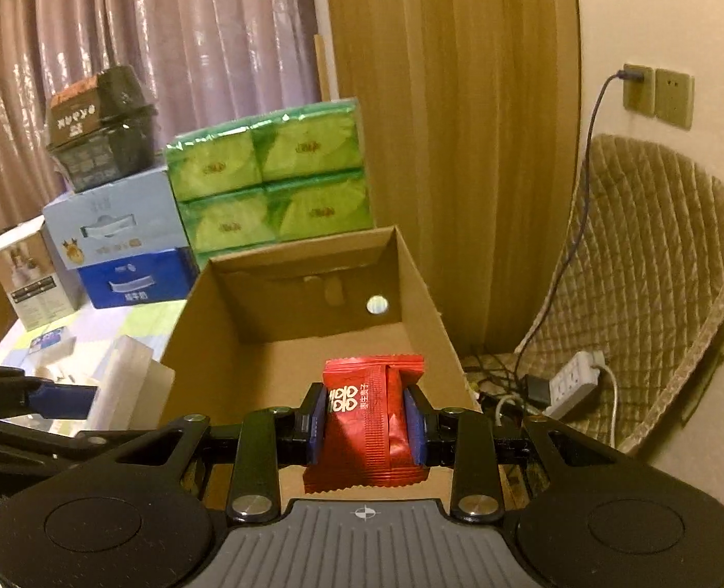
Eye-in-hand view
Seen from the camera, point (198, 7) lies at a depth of 1096 mm.
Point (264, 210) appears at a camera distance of 504 mm.
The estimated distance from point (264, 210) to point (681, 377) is 644 mm.
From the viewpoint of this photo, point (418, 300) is 346 mm away.
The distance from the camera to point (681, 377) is 405 mm.
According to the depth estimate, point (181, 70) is 1241 mm from the camera.
